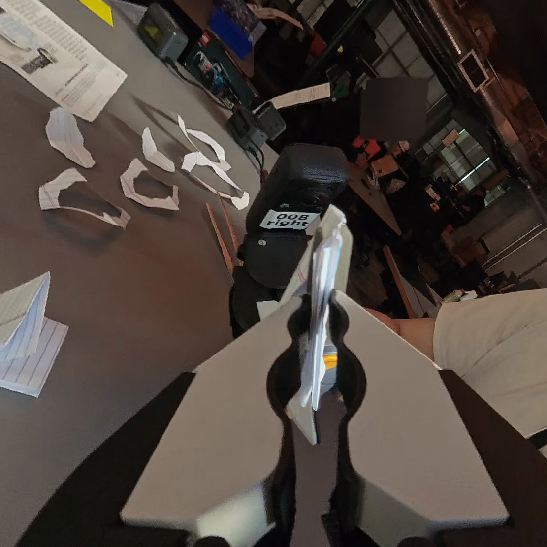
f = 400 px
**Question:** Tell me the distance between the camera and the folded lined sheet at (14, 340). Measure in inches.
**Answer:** It's 10.1 inches away.

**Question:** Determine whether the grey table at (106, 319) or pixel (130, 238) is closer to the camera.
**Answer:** Closer: the grey table at (106, 319)

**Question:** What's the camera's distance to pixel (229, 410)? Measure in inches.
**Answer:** Depth: 3.3 inches.

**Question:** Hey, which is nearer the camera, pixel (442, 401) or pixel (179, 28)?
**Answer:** The closer one is pixel (442, 401).

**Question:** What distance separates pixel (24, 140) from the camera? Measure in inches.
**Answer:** Roughly 17.0 inches.

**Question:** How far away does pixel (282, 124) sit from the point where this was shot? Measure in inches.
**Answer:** 34.5 inches.

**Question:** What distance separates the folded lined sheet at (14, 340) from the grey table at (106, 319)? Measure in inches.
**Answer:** It comes to 3.5 inches.

